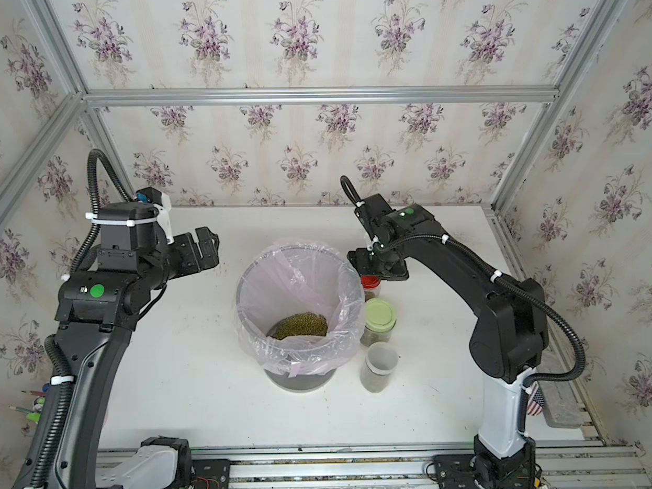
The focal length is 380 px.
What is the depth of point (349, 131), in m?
1.087
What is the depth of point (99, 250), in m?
0.473
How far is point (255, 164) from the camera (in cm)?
115.6
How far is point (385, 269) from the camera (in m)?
0.788
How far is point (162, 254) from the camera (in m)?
0.556
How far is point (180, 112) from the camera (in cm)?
102.7
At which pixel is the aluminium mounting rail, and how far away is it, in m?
(288, 475), 0.763 m
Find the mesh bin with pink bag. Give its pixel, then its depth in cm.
(299, 313), 95.2 cm
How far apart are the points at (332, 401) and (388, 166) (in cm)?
70.1
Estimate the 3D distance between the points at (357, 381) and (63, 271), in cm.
74.3
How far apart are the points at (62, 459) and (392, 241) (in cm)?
53.1
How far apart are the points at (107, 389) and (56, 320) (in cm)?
9.3
